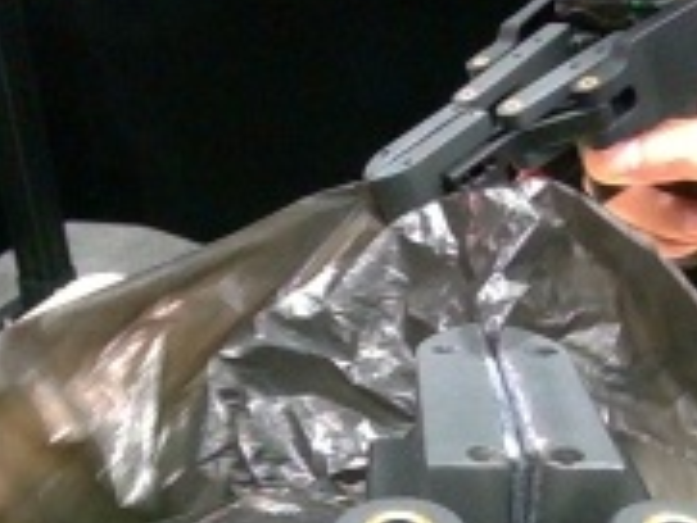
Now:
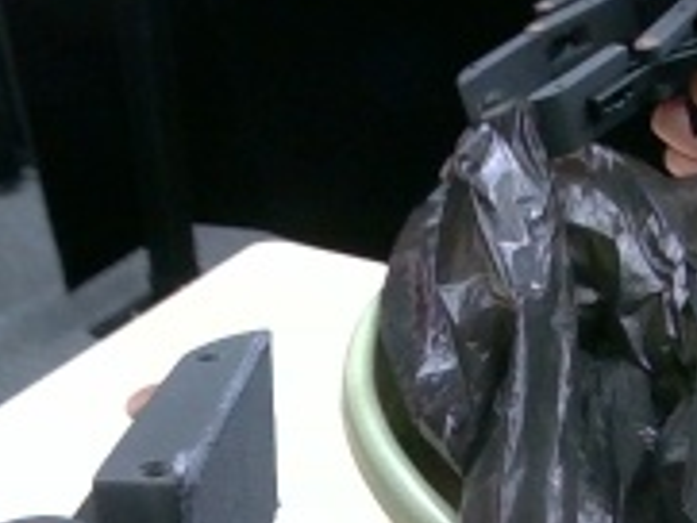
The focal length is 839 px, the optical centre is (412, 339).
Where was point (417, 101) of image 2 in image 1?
[295, 88]
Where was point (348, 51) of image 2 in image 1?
[218, 35]
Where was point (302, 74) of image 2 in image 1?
[170, 60]
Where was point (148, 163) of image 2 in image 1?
[6, 159]
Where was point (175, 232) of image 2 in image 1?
[43, 233]
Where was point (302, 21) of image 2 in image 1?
[166, 2]
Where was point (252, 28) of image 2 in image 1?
[112, 10]
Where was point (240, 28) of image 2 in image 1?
[100, 10]
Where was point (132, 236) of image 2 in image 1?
out of view
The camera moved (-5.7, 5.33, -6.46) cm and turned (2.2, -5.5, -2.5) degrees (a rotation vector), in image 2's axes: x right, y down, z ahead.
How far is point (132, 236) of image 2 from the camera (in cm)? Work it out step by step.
Match in image 1: out of view, so can't triangulate
Depth ~ 178.5 cm
